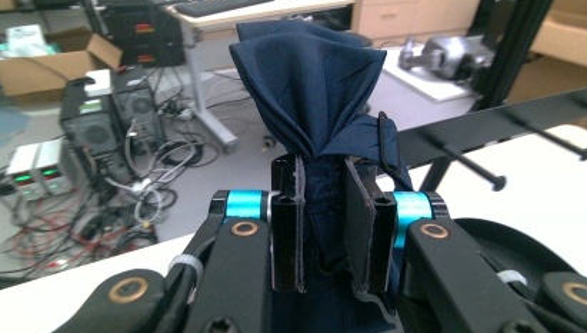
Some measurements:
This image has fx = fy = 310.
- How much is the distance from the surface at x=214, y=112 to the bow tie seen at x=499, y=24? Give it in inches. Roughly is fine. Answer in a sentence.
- I can't spot any bow tie.
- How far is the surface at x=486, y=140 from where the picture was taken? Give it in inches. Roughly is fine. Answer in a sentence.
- Its depth is about 7 inches.
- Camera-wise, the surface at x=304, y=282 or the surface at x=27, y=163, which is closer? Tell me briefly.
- the surface at x=304, y=282
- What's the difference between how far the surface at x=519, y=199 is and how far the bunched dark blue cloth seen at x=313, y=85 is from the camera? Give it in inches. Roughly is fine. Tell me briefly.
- by 12 inches
